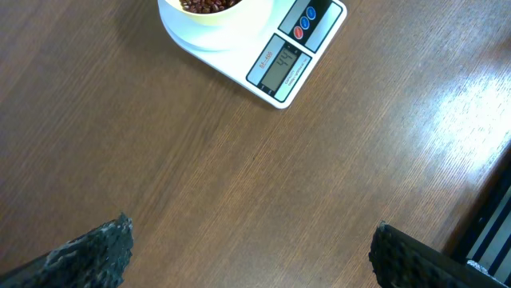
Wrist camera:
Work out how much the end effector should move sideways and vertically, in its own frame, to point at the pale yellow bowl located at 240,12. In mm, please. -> 17 to the left and 77 up
